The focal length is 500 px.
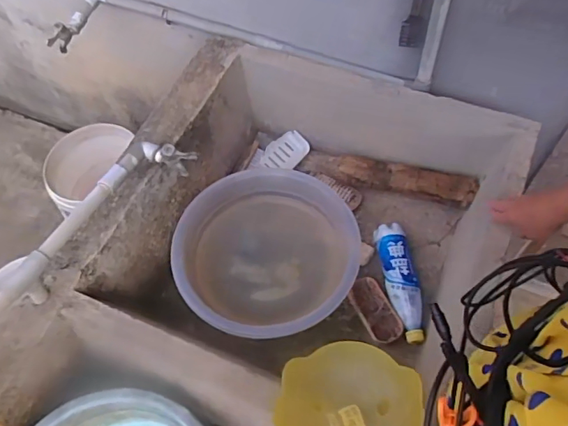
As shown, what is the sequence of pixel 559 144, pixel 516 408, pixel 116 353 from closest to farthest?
pixel 516 408 → pixel 116 353 → pixel 559 144

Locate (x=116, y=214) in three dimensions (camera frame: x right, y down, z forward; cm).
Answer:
(-29.1, 0.3, 86.2)

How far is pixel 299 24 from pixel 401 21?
0.715 ft

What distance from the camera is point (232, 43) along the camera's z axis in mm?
1079

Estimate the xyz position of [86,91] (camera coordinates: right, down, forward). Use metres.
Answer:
(-0.651, -0.401, 1.635)

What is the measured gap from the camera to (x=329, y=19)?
3.298ft

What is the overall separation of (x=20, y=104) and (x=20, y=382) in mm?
1496

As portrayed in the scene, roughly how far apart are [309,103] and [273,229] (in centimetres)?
29.0

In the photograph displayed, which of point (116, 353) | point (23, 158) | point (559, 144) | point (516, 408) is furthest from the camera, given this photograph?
point (23, 158)

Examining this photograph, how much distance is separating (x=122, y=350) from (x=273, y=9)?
0.73 m

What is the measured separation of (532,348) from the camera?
1.463ft

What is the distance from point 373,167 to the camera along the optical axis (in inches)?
41.74

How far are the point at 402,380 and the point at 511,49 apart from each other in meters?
0.62

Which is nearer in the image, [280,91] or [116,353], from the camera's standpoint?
[116,353]

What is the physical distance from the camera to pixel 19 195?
5.967ft

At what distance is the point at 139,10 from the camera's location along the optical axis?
1.20 metres

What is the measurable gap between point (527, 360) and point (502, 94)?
2.222 feet

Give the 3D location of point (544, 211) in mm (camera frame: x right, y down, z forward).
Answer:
(361, -1, 687)

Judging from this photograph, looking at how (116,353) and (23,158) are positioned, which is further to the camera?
(23,158)

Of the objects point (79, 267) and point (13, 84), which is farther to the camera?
point (13, 84)

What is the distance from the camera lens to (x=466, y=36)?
2.942 feet

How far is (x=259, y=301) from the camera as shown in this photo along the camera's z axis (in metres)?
0.96

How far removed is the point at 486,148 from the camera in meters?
0.96
